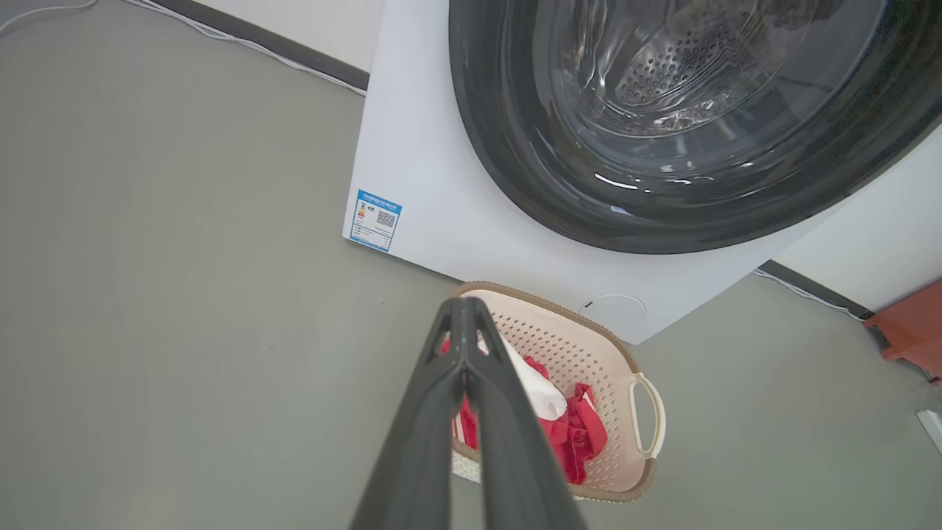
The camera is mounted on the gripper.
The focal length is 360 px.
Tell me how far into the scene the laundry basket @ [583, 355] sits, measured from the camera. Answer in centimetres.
The laundry basket @ [583, 355] sits about 54.9 centimetres away.
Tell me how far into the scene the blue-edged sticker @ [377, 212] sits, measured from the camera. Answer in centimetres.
The blue-edged sticker @ [377, 212] sits about 58.1 centimetres away.
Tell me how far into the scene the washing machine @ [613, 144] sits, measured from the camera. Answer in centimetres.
The washing machine @ [613, 144] sits about 44.9 centimetres away.
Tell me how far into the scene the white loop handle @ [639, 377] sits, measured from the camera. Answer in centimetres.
The white loop handle @ [639, 377] sits about 48.8 centimetres away.
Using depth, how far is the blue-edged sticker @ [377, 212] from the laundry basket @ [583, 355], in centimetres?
That's roughly 39.4 centimetres.
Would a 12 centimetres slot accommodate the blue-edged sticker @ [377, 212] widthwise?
yes
